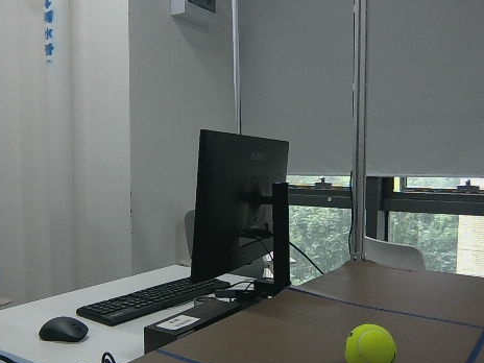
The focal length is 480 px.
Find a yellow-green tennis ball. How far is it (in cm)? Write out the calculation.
Location: (370, 351)
Edges: (346, 346), (395, 354)
Span in the image = √((395 - 346)² + (354 - 346)²) = 50 px
Physical span ≈ 6.4 cm
Distance from the camera = focal length × physical span / span in the image = 480 × 6.4 / 50 = 61.4 cm
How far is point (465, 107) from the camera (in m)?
2.418
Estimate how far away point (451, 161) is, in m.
2.477
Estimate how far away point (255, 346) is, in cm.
74.8
